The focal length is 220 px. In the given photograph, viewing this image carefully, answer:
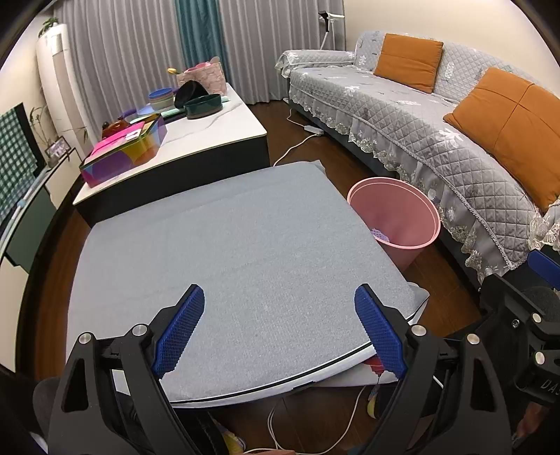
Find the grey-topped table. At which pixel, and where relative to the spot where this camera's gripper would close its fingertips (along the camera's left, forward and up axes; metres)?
(245, 263), offset (0.058, 0.225, -0.023)

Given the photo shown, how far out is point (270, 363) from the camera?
24.4cm

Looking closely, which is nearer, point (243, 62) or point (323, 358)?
point (323, 358)

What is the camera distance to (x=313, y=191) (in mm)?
462

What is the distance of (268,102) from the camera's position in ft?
6.630

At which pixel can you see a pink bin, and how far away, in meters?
(396, 217), 0.589 meters

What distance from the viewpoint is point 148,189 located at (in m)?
0.463

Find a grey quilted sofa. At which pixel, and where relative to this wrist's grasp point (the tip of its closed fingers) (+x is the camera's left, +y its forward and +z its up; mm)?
(438, 123), offset (-526, 378, 387)

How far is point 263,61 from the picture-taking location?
5.505 feet

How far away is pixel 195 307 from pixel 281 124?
5.446ft

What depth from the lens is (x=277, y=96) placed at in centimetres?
201.9

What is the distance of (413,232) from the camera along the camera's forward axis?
1.779 ft

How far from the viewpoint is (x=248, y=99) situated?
77.21 inches

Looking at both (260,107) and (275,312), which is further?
(260,107)

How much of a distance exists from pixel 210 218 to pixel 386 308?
1.318ft

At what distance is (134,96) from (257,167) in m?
2.041

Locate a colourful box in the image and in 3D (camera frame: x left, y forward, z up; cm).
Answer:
(123, 154), at (39.1, 40.7, 18.5)

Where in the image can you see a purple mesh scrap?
(380, 233)

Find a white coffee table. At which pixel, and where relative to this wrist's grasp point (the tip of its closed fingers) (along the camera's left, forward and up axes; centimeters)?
(196, 133), offset (23.6, 40.3, 30.4)

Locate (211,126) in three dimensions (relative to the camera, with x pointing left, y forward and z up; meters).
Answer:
(0.201, 0.558, 0.299)

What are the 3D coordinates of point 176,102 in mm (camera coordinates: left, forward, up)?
(429, 704, 525)

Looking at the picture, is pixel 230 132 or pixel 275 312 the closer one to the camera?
pixel 275 312

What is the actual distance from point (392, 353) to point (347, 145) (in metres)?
1.145
